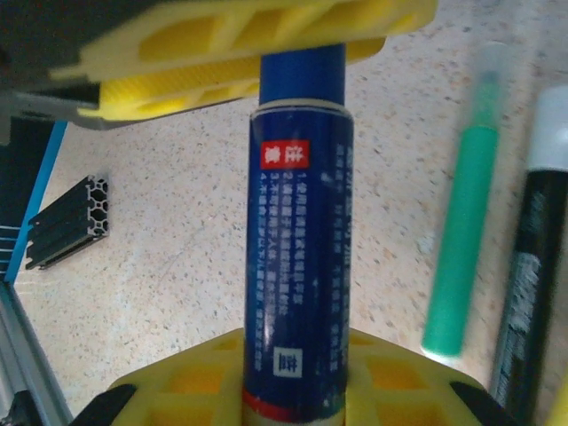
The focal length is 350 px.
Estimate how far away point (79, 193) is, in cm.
34.1
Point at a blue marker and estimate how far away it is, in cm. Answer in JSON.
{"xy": [298, 239], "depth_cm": 5.7}
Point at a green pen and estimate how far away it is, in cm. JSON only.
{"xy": [446, 321], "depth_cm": 13.8}
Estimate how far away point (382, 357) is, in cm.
7.2
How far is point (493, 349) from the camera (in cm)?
13.7
